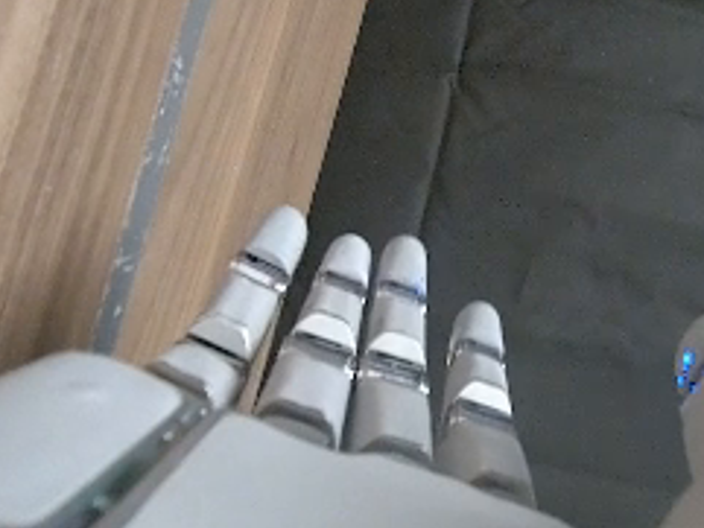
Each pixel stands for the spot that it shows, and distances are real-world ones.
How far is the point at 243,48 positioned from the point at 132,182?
0.092 metres

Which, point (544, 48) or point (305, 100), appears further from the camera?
point (544, 48)

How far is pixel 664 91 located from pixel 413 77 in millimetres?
206

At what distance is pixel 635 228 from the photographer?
501 mm

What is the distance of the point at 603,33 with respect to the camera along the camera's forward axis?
1.711 ft

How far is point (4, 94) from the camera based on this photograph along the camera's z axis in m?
0.167

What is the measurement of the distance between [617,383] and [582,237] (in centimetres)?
11.3

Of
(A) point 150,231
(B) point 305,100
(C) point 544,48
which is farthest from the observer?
(C) point 544,48

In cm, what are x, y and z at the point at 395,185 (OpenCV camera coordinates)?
(3.9, -5.8, 53.3)

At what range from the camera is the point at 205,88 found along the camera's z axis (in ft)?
0.887

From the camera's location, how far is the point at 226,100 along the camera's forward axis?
0.295 metres

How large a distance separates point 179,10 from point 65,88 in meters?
0.063

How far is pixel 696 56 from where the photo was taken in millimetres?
508

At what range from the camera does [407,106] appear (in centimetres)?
54.0

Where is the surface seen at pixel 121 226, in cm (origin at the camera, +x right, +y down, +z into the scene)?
(-7.5, -1.1, 23.5)

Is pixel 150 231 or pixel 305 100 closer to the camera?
pixel 150 231

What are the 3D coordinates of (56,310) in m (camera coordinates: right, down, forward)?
(-0.086, 0.014, 0.210)

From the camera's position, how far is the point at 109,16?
0.197 m

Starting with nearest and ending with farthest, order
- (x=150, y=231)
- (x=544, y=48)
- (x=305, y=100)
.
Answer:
(x=150, y=231)
(x=305, y=100)
(x=544, y=48)

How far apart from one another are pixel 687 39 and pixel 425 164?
23.7 centimetres

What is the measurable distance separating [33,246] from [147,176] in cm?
5.8

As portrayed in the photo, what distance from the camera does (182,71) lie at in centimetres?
24.9
